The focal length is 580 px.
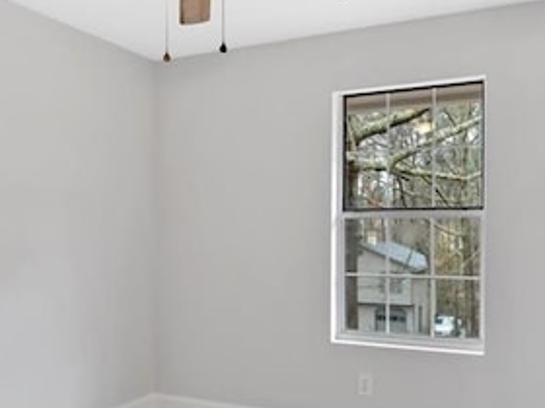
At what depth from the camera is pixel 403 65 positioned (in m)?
3.42

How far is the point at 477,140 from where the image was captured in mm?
3253

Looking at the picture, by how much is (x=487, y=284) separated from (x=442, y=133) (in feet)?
3.00

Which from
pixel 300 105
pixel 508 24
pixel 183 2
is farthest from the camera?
pixel 300 105

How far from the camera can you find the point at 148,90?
4.23 m

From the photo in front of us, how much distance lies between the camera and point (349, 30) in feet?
11.7

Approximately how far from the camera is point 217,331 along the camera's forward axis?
3940 millimetres

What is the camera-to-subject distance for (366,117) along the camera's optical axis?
362 cm

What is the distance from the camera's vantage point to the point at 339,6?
3.23 metres

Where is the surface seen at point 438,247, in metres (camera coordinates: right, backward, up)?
(0.98, -3.35, -0.26)

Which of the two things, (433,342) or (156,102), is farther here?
(156,102)

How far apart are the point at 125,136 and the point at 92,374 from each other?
1.56 m

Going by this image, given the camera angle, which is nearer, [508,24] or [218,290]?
[508,24]

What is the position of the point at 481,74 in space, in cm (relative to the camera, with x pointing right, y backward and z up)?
(116, -320, 71)

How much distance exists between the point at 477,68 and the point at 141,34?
2042 mm

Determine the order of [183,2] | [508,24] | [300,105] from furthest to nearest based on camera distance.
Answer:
[300,105]
[508,24]
[183,2]

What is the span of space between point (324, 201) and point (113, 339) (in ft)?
5.44

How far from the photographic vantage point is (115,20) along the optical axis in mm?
3521

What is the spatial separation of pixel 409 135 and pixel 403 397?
155cm

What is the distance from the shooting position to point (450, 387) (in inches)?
124

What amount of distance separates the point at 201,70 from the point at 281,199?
1092 millimetres

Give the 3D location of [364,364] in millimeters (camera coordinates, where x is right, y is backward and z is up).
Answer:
(561, -3417, -967)

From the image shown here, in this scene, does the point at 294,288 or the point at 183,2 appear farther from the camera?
the point at 294,288
